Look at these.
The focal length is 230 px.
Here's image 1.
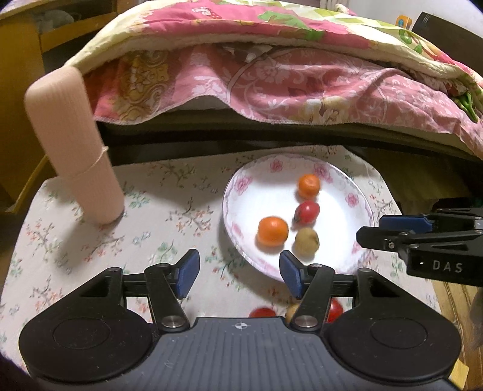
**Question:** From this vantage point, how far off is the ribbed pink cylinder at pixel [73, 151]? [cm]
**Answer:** approx. 15.4 cm

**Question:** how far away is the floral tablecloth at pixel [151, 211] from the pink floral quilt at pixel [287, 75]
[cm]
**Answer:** approx. 23.2 cm

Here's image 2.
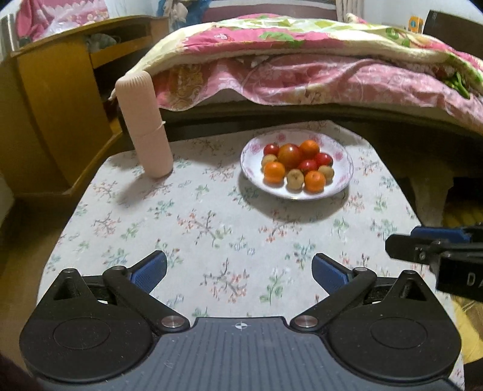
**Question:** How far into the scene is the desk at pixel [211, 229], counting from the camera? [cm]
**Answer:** approx. 30.1 cm

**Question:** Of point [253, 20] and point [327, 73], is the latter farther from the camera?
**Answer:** no

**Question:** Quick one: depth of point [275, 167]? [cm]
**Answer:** approx. 32.6 cm

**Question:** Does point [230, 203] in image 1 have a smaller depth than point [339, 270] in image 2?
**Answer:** no

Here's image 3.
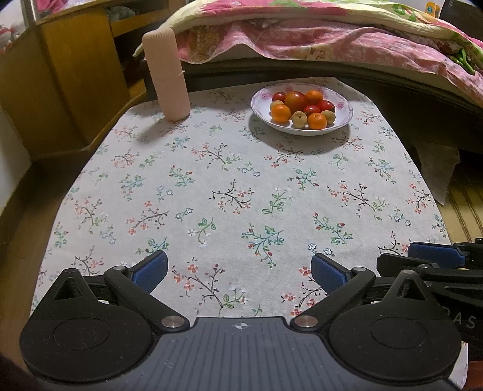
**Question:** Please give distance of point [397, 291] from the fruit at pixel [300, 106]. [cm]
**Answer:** approx. 35.7 cm

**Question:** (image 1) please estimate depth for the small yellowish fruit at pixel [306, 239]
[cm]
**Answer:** approx. 22.1 cm

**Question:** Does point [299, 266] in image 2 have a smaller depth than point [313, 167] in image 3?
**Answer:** yes

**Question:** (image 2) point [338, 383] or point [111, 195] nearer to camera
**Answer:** point [338, 383]

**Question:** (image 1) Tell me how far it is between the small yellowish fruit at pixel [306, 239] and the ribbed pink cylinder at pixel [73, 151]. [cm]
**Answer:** approx. 24.0 cm

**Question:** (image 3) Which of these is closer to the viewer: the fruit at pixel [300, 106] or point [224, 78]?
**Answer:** the fruit at pixel [300, 106]

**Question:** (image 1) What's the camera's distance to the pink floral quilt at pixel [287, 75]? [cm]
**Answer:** approx. 23.0 cm

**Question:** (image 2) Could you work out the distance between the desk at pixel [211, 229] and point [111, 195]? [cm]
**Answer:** approx. 20.5 cm

